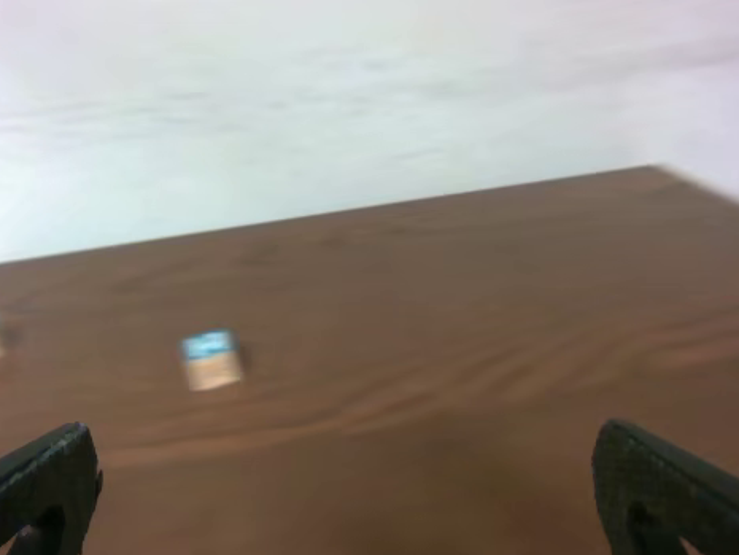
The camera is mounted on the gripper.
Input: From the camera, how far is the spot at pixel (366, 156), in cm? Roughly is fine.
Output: 64 centimetres.
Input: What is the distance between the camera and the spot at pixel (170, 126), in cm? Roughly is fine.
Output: 57 centimetres.
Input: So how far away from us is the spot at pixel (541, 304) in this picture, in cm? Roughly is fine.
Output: 45 centimetres.
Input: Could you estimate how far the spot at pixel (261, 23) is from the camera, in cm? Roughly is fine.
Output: 55 centimetres.
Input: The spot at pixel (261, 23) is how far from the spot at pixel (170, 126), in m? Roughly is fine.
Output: 0.15 metres.
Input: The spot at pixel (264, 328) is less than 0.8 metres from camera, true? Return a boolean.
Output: True
